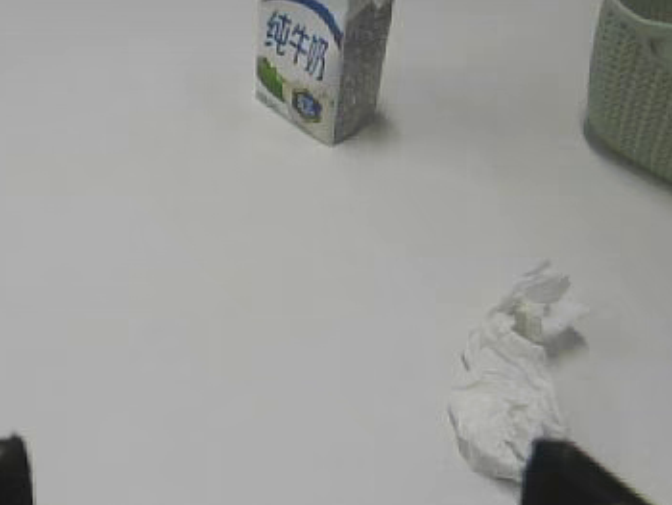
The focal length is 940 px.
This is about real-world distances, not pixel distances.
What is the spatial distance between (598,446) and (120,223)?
24.9cm

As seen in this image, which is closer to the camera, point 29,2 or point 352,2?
point 352,2

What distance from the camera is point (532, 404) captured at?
0.41 metres

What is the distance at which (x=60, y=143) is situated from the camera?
51.2cm

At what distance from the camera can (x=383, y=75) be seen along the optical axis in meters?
0.57

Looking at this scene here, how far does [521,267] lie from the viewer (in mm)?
477

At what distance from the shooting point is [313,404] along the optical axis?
0.41m

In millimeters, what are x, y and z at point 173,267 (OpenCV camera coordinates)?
(-80, 8, 458)

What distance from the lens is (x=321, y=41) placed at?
48.8cm

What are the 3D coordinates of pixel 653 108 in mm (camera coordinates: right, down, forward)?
(158, -72, 489)

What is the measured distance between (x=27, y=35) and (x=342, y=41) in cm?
22.0

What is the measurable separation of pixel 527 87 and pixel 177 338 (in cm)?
27.4

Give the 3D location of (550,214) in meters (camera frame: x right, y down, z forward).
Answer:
(0.111, -0.020, 0.505)

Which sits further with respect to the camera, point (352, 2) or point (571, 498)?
point (352, 2)

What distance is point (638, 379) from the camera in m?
0.44

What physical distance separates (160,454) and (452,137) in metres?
0.25

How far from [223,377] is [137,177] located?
13.8 centimetres

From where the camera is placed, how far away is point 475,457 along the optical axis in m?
0.40

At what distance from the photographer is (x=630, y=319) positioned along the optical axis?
461mm

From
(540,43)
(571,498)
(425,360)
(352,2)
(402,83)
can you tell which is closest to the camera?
(571,498)

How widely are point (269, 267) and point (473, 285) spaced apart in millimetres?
100

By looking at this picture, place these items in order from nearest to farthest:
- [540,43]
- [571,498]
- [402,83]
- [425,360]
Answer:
[571,498], [425,360], [402,83], [540,43]
